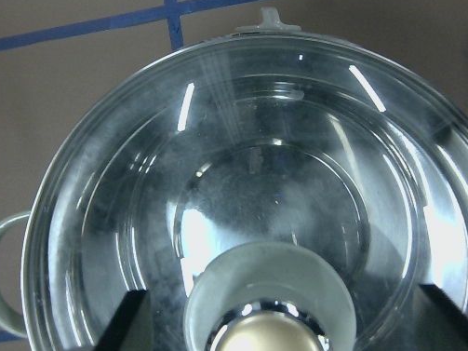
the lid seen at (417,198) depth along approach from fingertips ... 9.0 cm.
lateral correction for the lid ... Right.
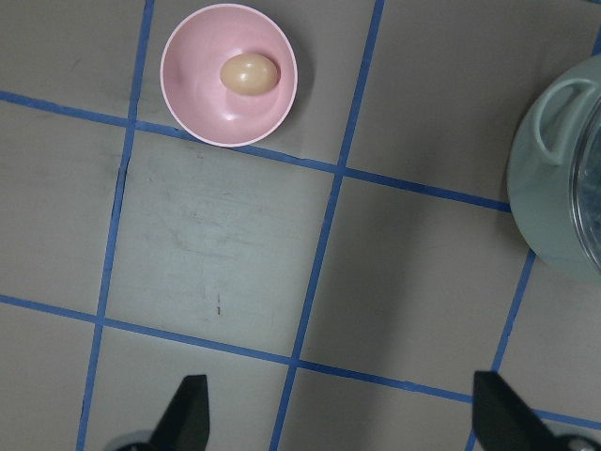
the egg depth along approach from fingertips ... 30.5 cm.
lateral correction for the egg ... Left.
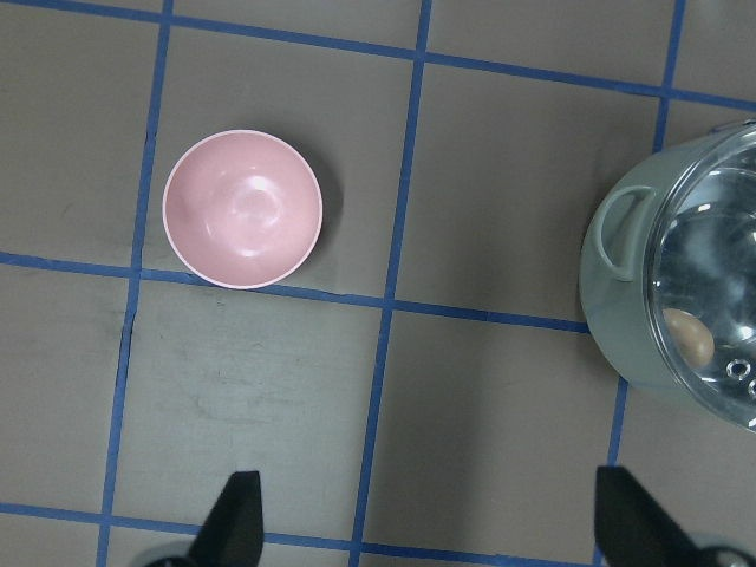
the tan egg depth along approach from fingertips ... 33.4 cm.
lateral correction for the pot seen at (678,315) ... Right.
